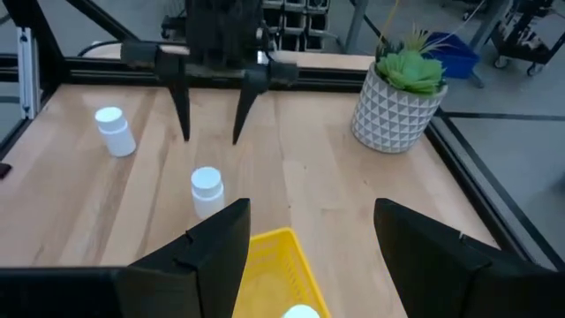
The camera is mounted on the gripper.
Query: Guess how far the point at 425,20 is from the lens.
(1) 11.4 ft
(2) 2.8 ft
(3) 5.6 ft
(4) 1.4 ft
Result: (1)
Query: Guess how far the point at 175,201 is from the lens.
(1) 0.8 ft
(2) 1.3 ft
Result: (2)
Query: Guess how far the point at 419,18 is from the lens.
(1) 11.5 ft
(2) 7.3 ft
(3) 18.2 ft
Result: (1)
